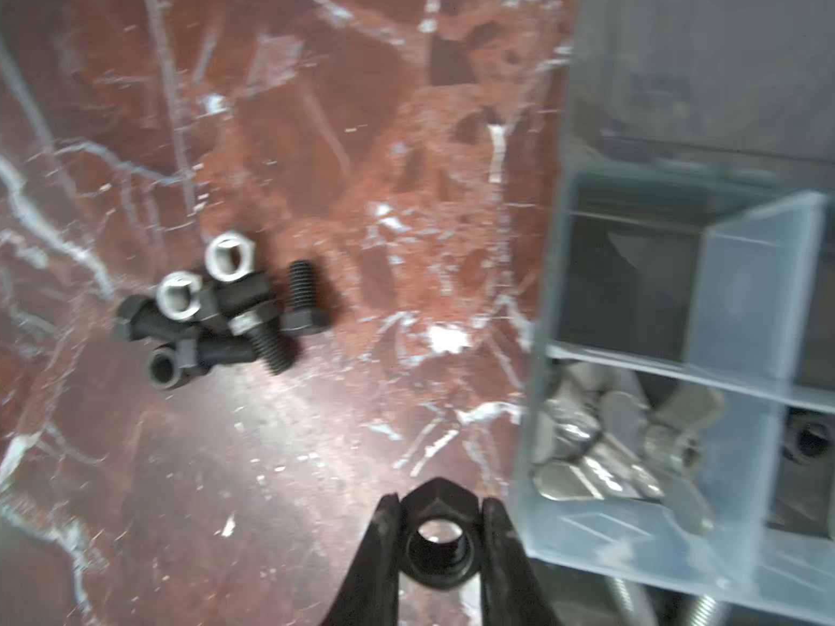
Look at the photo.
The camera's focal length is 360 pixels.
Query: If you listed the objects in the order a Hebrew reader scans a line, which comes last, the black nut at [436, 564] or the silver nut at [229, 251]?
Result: the silver nut
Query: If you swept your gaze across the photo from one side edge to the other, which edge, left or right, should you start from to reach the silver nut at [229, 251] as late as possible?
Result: right
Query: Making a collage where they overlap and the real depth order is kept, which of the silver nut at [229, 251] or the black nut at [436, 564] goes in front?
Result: the black nut
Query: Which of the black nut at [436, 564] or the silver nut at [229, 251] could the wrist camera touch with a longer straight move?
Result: the silver nut
